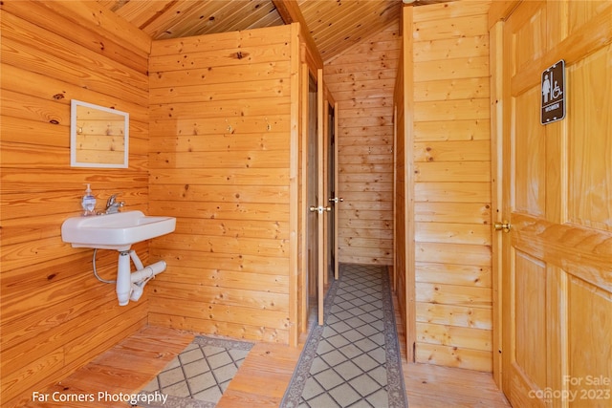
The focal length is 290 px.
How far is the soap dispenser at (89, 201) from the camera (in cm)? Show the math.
Opposite edges: (90, 184), (84, 215)
Real size ≈ 19.2 cm
Size in the image = √((90 − 84)² + (215 − 184)²) = 32 px
Depth = focal length × real size ÷ size in the image = 290 × 19.2 ÷ 32 = 174.0 cm
